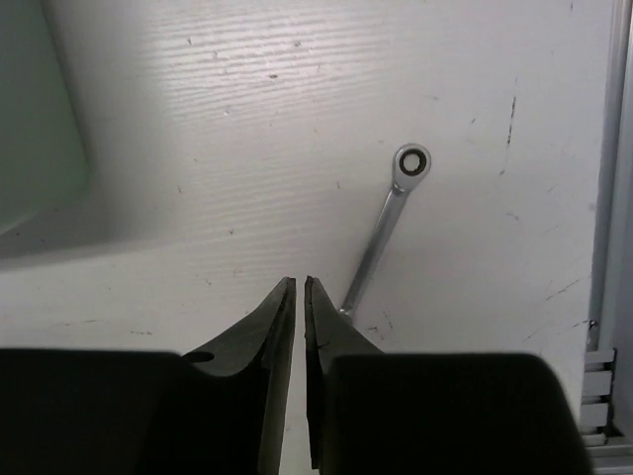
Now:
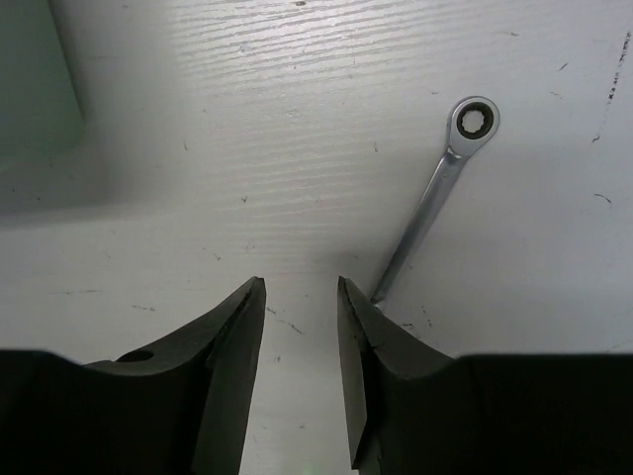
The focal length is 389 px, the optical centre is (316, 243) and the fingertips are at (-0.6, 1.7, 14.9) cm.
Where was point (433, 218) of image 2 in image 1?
[387, 240]
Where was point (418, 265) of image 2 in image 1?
[378, 278]
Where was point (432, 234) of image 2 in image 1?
[387, 252]
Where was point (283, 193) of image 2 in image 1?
[264, 225]
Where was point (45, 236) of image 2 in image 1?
[48, 273]
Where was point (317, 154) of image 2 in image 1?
[291, 192]
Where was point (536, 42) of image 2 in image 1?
[452, 103]
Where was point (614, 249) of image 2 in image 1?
[526, 256]
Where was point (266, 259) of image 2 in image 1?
[251, 281]
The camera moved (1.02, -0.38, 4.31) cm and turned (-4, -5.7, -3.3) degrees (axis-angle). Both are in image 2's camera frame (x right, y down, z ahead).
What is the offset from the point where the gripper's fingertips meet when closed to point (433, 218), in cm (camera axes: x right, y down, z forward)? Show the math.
In image 1: (387, 240)
Lens distortion: small
Without the rotation = (387, 240) rotated by (4, 5.7, 3.3) degrees = (429, 218)
Shift in x = 429 - 433 = -4 px, too small to triangulate
Depth by eye ≈ 20.0 cm
Right of the camera = (x - centre x) * depth / focal length = (433 - 316) * 20.0 / 389 = 6.0 cm
Down from the camera = (y - centre y) * depth / focal length = (218 - 243) * 20.0 / 389 = -1.3 cm
Offset = (right, down, depth) - fingertips = (6.0, -1.3, 20.0) - (-0.6, 1.7, 14.9) = (6.6, -3.0, 5.1) cm
If I closed now, would that point be between the fingertips? no
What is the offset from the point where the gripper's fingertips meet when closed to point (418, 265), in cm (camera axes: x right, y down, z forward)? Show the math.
In image 1: (378, 278)
Lens distortion: small
Without the rotation = (378, 278) rotated by (4, 5.7, 3.3) degrees = (417, 256)
Shift in y = 256 - 265 = -9 px, too small to triangulate
Depth by eye ≈ 21.0 cm
Right of the camera = (x - centre x) * depth / focal length = (418 - 316) * 21.0 / 389 = 5.5 cm
Down from the camera = (y - centre y) * depth / focal length = (265 - 243) * 21.0 / 389 = 1.2 cm
Offset = (right, down, depth) - fingertips = (5.5, 1.2, 21.0) - (-0.6, 1.7, 14.9) = (6.1, -0.5, 6.1) cm
If I closed now, would that point be between the fingertips? no
